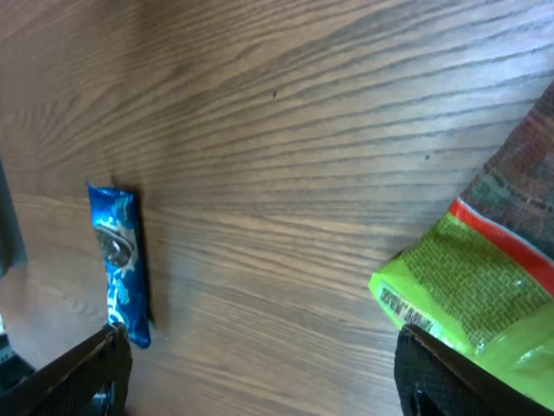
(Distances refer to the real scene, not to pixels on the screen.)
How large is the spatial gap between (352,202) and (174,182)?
17.2cm

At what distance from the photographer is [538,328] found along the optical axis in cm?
14.7

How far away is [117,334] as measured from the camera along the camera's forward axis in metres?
0.086

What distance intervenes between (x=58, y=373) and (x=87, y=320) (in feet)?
1.870

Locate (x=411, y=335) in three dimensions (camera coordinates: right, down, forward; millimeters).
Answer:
(31, 29, 87)

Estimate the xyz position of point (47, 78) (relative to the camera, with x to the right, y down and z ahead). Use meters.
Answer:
(-0.268, -0.152, 0.422)

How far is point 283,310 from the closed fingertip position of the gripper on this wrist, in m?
0.210

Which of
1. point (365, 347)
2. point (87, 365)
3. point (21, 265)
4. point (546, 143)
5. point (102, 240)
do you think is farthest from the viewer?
point (21, 265)

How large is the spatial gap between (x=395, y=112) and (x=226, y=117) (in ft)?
0.411

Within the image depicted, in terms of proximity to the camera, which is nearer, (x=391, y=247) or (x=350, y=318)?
(x=391, y=247)

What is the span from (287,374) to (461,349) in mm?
177

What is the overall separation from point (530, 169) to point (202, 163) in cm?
22.5

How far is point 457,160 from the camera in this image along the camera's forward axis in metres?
0.194

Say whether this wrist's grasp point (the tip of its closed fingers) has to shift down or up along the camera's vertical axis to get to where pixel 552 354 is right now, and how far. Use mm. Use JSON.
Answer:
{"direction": "down", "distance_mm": 19}

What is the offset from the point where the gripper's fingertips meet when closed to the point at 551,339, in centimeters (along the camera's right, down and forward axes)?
(10.7, 1.5, 4.8)

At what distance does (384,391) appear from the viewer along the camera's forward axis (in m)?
0.263

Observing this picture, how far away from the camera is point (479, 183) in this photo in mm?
176

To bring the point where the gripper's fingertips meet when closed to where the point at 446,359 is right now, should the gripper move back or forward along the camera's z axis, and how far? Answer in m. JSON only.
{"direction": "back", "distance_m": 0.021}

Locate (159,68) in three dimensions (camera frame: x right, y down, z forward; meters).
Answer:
(-0.097, -0.115, 0.305)

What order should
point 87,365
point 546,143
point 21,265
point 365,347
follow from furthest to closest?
point 21,265
point 365,347
point 546,143
point 87,365

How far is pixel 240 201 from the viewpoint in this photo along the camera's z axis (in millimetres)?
294

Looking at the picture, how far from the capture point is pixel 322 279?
0.879 ft

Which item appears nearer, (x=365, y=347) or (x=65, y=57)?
(x=365, y=347)

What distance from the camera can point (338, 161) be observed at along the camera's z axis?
9.22 inches

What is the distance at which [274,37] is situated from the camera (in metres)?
0.235

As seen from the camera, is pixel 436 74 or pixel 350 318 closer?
pixel 436 74

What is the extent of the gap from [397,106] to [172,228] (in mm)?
237
